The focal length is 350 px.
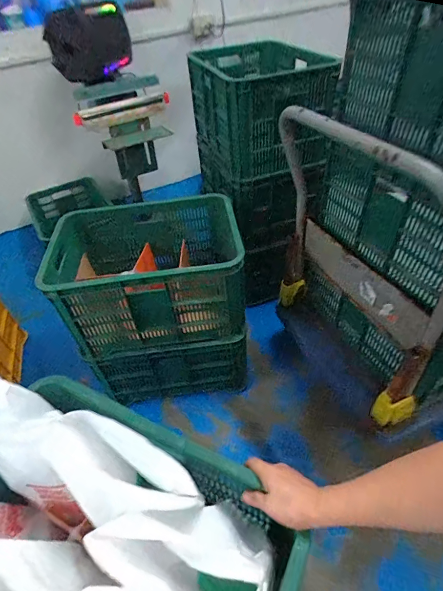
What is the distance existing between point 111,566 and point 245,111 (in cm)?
104.8

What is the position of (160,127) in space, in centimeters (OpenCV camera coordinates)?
(-26.4, -73.0, 151.7)

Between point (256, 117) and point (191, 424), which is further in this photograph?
point (191, 424)

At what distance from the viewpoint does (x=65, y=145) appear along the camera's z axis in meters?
1.672

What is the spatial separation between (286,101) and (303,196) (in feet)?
0.967

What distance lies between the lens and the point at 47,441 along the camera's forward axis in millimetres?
497

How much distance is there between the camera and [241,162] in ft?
3.585

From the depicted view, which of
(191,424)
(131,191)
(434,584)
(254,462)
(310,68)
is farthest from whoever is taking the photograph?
(131,191)

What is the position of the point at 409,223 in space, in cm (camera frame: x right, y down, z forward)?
(40.0, -15.3, 75.2)

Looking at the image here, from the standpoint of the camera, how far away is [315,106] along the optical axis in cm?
105.8

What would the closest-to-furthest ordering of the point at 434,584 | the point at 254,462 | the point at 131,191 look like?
the point at 254,462, the point at 434,584, the point at 131,191

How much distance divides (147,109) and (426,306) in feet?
4.101

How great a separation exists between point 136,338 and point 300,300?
583mm

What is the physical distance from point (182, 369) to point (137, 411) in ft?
0.757

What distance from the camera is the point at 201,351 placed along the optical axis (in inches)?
42.62

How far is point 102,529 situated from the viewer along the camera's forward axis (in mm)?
438

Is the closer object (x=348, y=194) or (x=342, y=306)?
(x=348, y=194)

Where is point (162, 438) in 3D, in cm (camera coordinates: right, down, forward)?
(-20.4, 49.7, 122.2)

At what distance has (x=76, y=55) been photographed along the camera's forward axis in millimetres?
1306

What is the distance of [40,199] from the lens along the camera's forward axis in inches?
69.91

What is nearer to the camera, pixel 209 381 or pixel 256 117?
pixel 256 117

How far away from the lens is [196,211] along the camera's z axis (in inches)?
42.77

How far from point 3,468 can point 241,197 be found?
3.260 feet
